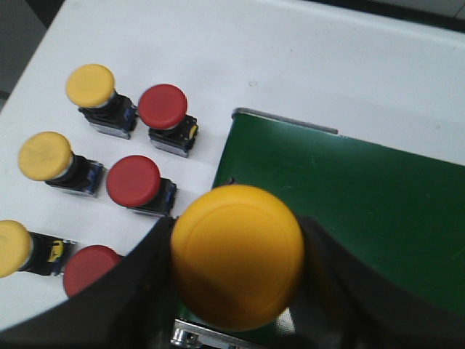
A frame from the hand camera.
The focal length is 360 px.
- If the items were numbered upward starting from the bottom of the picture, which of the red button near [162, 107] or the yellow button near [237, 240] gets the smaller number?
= the yellow button
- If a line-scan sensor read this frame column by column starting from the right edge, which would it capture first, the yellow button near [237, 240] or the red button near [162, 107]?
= the yellow button
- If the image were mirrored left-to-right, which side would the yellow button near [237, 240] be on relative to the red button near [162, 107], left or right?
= left
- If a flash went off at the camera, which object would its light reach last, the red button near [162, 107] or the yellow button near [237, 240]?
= the red button
